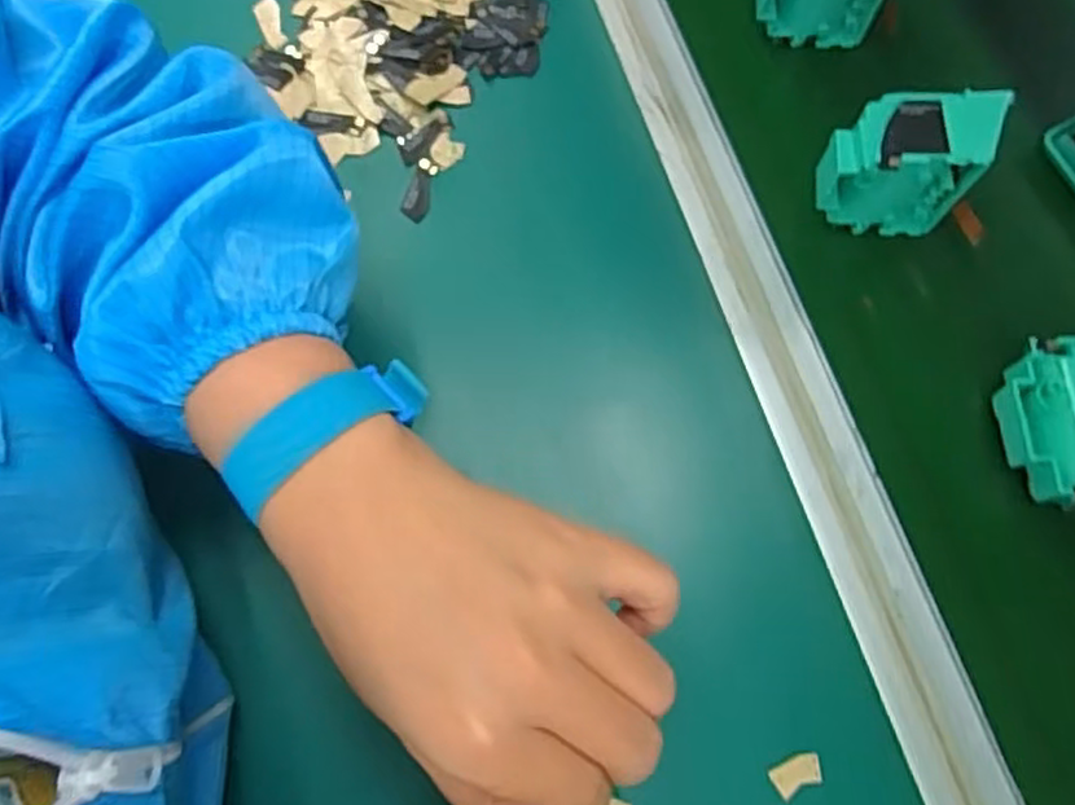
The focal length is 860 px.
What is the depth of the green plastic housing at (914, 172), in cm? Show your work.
Opposite edges: (818, 161), (995, 161)
Physical span ~ 8.7 cm
Span in the image = 995 - 818 = 177 px
Depth = focal length * physical span / span in the image = 860 * 8.7 / 177 = 42.3 cm
